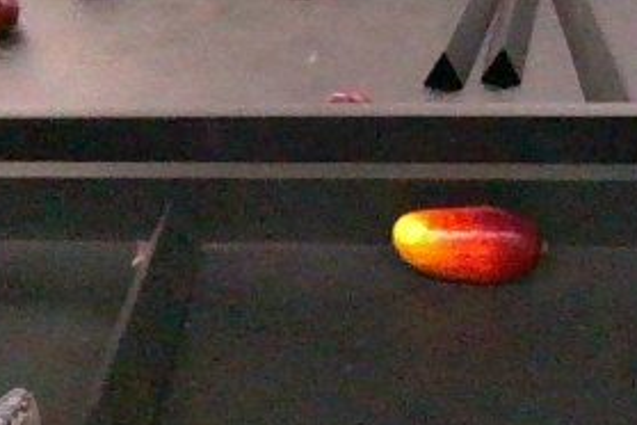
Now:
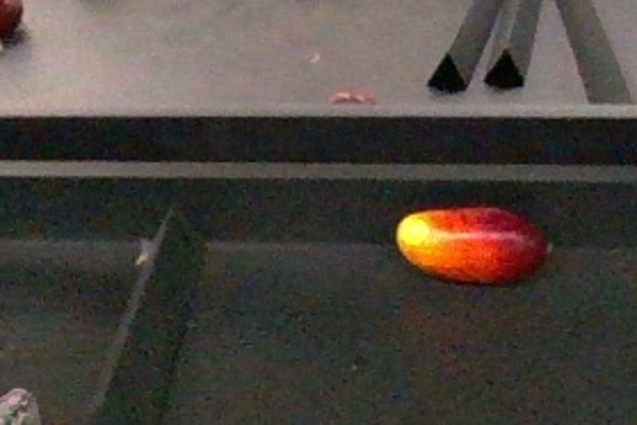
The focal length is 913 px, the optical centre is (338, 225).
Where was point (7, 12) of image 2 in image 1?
[4, 13]
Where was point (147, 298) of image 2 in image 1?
[142, 299]
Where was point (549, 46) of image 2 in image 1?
[545, 45]
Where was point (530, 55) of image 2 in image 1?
[527, 55]
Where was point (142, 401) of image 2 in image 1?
[138, 401]
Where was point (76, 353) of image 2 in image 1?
[72, 353]
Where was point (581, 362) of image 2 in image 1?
[577, 360]
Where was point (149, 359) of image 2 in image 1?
[145, 359]
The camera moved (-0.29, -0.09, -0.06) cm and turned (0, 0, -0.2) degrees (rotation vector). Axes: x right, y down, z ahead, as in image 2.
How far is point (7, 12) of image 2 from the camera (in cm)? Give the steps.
Match in image 1: (4, 13)
Lens distortion: small
With the camera's turn undone = (4, 13) rotated by (0, 0, 0.2) degrees = (5, 12)
Parallax in x = 5 - 7 = -2 px, too small to triangulate
Estimated depth ≈ 124.6 cm
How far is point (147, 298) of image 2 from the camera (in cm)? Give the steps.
Match in image 1: (142, 299)
Lens distortion: small
With the camera's turn undone = (142, 299) rotated by (0, 0, 0.2) degrees = (142, 298)
Parallax in x = 142 - 147 = -5 px, too small to triangulate
Estimated depth ≈ 70.8 cm
